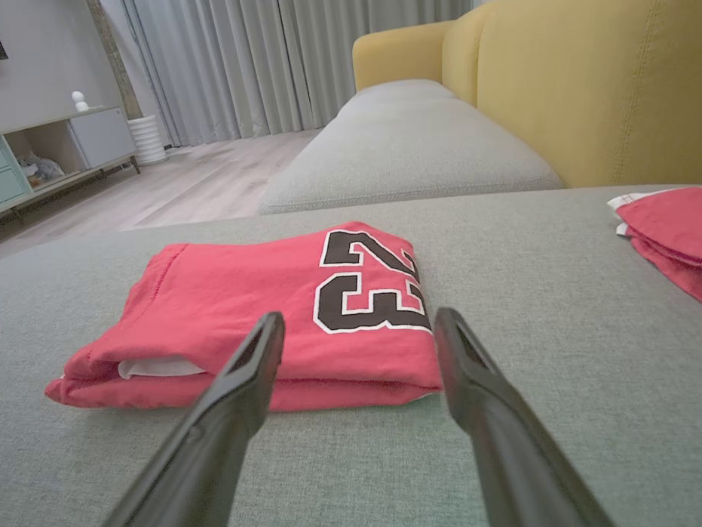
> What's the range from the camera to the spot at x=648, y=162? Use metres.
~0.524 metres.
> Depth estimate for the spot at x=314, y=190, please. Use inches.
~26.6 inches.
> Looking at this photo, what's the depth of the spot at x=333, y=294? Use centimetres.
~22.8 centimetres.
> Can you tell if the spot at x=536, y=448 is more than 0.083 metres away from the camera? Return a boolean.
False
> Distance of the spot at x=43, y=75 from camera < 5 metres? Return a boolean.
True
